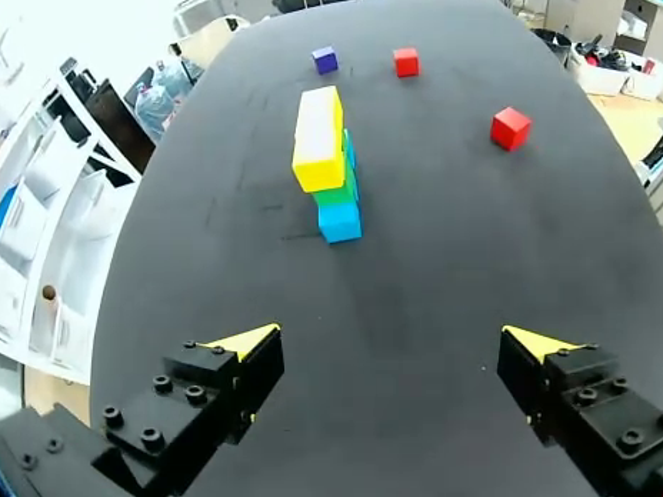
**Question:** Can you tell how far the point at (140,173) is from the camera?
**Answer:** ~166.3 cm

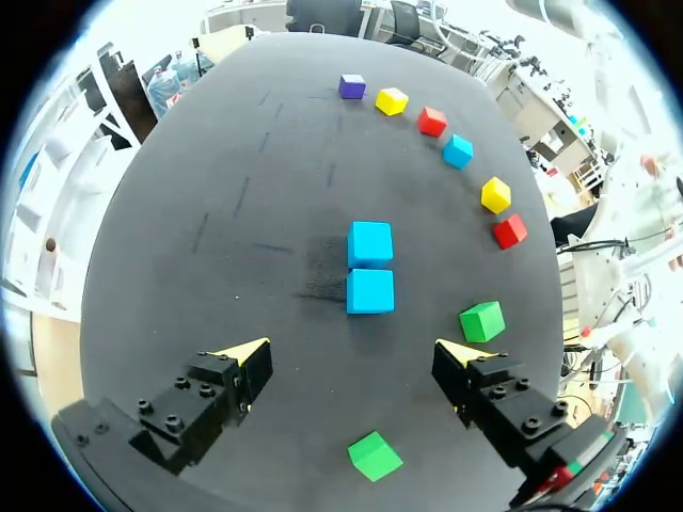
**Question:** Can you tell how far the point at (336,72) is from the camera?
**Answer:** ~29.3 cm

